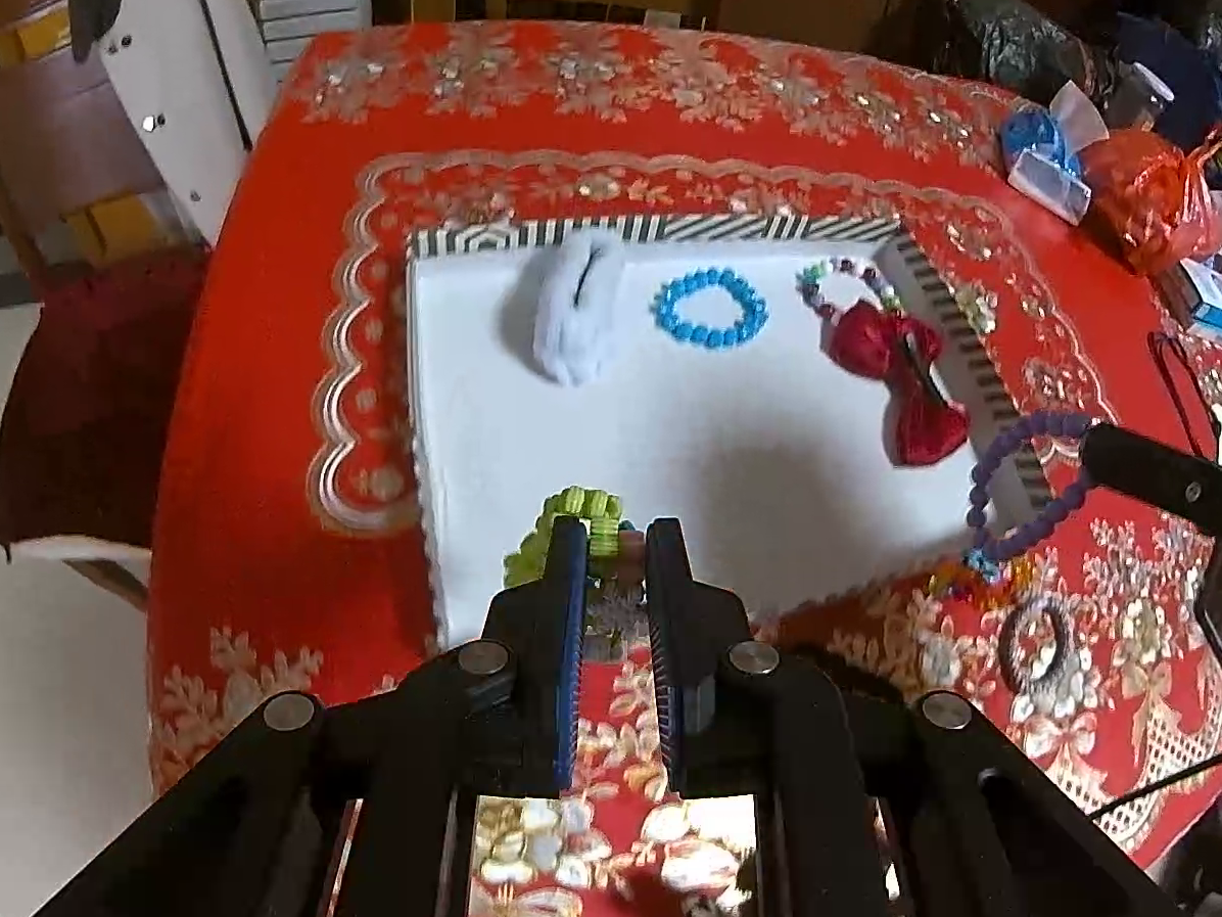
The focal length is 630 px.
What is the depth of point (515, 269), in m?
0.36
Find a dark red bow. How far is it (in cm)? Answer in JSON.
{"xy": [872, 341], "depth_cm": 35.4}
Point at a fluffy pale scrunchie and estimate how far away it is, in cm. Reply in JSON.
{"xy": [576, 332], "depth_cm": 29.2}
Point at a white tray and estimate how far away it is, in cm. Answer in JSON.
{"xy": [758, 443], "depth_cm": 32.3}
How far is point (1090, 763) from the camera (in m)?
0.24
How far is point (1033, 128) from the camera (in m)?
0.55
